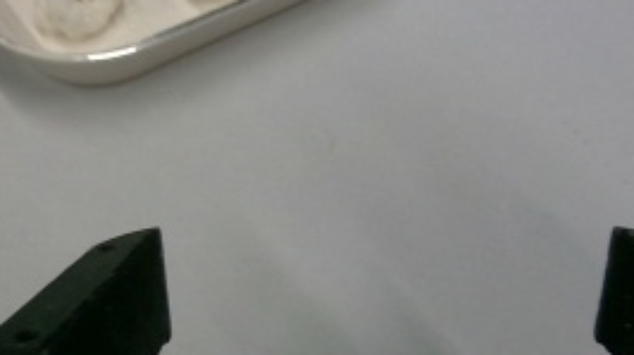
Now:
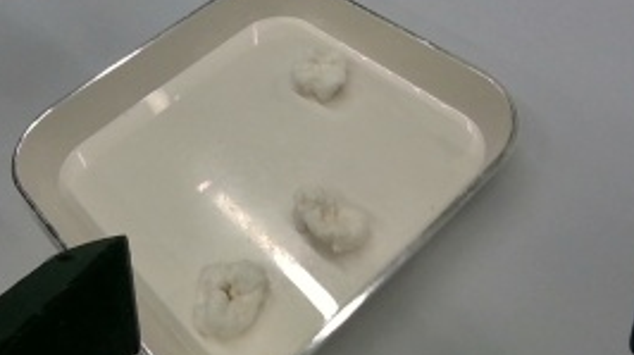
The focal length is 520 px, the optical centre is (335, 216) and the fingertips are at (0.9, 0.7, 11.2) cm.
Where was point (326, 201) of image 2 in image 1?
out of view
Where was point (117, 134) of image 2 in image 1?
out of view
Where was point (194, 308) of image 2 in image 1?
[36, 0]
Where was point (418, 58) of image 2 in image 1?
out of view
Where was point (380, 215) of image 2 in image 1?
out of view
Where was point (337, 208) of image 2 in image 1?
out of view
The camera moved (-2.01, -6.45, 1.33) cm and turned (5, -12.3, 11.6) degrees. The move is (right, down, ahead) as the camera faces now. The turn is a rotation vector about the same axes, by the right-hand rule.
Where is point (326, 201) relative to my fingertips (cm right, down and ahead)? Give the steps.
Same point in image 1: out of view, so can't triangulate
Depth by eye ≈ 17.3 cm
Right of the camera = (x - centre x) * depth / focal length = (326 - 335) * 17.3 / 520 = -0.3 cm
Down from the camera = (y - centre y) * depth / focal length = (201 - 216) * 17.3 / 520 = -0.5 cm
From the fingertips = (right, down, depth) - fingertips = (-0.3, -0.5, 17.3) - (0.9, 0.7, 11.2) = (-1.2, -1.2, 6.1) cm
Between the fingers? no
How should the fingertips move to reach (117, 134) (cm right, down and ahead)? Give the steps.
Same point in image 1: out of view, so can't triangulate
Depth by eye ≈ 22.0 cm
Right of the camera = (x - centre x) * depth / focal length = (117 - 335) * 22.0 / 520 = -9.2 cm
Down from the camera = (y - centre y) * depth / focal length = (134 - 216) * 22.0 / 520 = -3.5 cm
From the fingertips = (right, down, depth) - fingertips = (-9.2, -3.5, 22.0) - (0.9, 0.7, 11.2) = (-10.1, -4.2, 10.8) cm
Between the fingers? no
